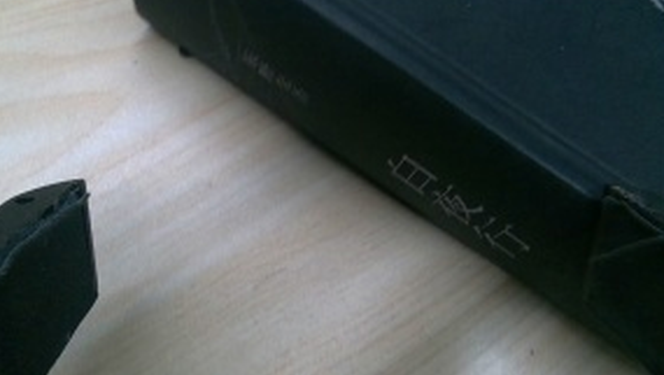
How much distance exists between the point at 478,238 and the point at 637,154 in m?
0.03

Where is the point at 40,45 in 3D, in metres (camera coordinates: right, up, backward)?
(-0.076, 0.037, -0.125)

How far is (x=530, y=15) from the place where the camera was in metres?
0.10

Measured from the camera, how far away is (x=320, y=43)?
3.63 inches

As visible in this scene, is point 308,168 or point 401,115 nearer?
point 401,115

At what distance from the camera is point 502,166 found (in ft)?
0.30

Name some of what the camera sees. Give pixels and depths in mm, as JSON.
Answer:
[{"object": "black book", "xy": [499, 68], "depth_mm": 94}]

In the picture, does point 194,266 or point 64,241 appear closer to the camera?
point 64,241

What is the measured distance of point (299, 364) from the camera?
0.11 metres

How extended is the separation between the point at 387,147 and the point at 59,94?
8.2 cm

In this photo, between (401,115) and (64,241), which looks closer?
(64,241)

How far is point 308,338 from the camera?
111mm

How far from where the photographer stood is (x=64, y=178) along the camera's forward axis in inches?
4.42

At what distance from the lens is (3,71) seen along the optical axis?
0.12 metres

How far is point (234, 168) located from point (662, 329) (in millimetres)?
89

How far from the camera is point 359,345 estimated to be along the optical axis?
0.11 metres

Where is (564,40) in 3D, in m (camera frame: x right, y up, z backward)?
(0.045, 0.029, -0.101)

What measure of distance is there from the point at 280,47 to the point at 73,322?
2.65 inches
